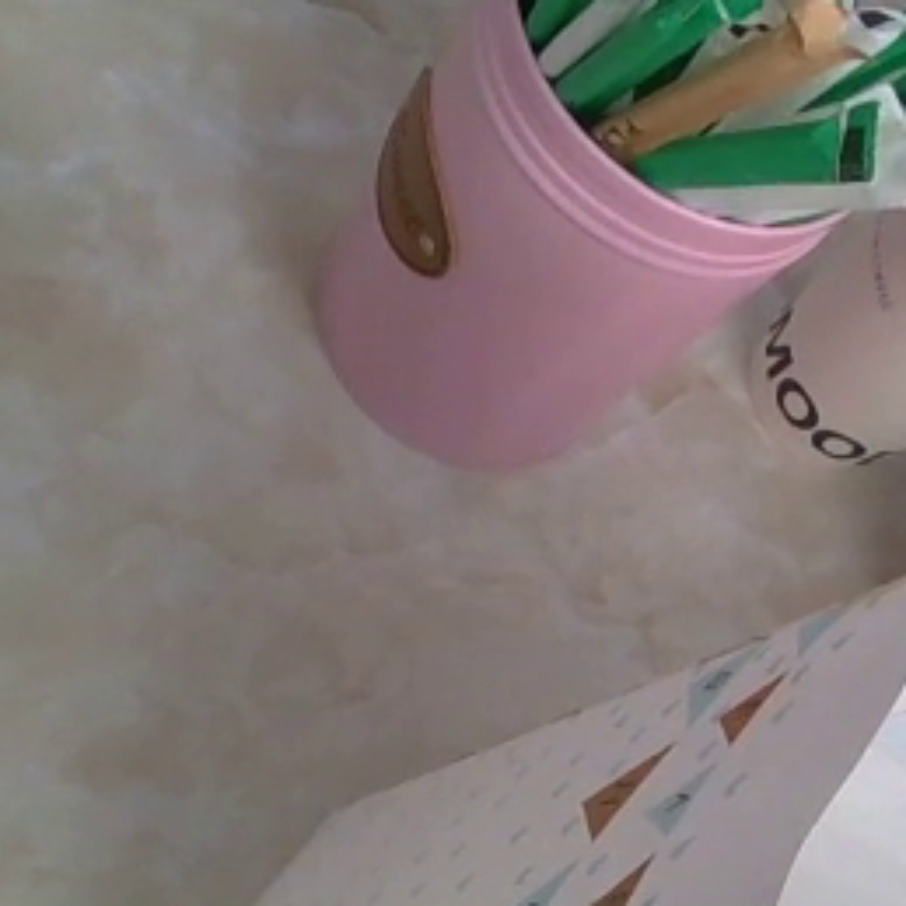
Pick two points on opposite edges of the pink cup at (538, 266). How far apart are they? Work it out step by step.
Real size: about 9.6 cm
Edge pixels: (384, 140), (660, 367)
Size in pixels = sqrt((660 - 384)^2 + (367 - 140)^2) = 357 px
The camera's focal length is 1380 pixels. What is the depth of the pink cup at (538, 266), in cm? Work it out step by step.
Distance from the camera = focal length * real size / size in pixels = 1380 * 9.6 / 357 = 37.1 cm
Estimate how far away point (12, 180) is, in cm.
40.2
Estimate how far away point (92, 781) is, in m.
0.36
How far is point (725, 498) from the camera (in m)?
0.48
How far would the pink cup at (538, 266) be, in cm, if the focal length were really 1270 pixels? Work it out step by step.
Distance from the camera = focal length * real size / size in pixels = 1270 * 9.6 / 357 = 34.2 cm
